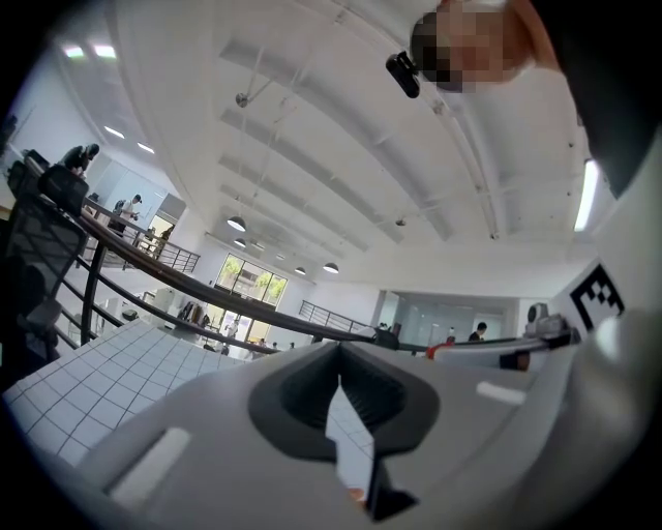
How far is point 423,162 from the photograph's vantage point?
2.111m

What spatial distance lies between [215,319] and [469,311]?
27.880ft

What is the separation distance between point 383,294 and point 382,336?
4.041 metres

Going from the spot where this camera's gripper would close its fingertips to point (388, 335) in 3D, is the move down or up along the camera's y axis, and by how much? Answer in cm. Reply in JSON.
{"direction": "down", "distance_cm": 50.7}

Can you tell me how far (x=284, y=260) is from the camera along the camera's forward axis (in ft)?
20.756

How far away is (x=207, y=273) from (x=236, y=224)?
3.247 meters

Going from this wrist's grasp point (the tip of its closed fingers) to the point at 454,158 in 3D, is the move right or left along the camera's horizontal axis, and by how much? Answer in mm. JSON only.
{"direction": "right", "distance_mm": 1845}

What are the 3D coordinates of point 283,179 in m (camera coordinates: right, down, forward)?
(-1.342, -2.232, 3.711)

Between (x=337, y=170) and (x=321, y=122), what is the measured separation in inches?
42.13

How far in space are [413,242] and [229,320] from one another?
6.873m

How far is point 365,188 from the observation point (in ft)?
10.747

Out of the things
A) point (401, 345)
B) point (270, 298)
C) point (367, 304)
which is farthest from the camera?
point (270, 298)

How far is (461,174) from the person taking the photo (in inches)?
76.31

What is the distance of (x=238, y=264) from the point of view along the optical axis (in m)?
5.517

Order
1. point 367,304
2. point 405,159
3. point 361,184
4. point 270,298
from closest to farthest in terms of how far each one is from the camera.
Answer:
point 405,159 → point 361,184 → point 367,304 → point 270,298

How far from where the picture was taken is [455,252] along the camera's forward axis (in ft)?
11.495

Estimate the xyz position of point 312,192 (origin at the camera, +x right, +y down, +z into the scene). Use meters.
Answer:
(-0.579, -1.908, 3.882)

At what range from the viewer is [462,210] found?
101.66 inches

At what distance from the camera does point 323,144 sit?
8.239 ft

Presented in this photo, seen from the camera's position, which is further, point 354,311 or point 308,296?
point 308,296

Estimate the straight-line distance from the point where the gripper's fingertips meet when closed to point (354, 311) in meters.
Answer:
5.227

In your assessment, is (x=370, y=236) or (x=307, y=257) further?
(x=307, y=257)

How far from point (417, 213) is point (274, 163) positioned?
3514 millimetres

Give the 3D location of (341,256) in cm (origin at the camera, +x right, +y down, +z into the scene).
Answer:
(29.1, -32.1, 636.8)

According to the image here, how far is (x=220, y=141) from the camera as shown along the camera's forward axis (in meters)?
2.682

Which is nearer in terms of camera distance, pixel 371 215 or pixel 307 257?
pixel 371 215

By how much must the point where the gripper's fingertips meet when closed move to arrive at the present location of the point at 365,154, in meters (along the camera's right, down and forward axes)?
(0.547, -2.025, 2.333)
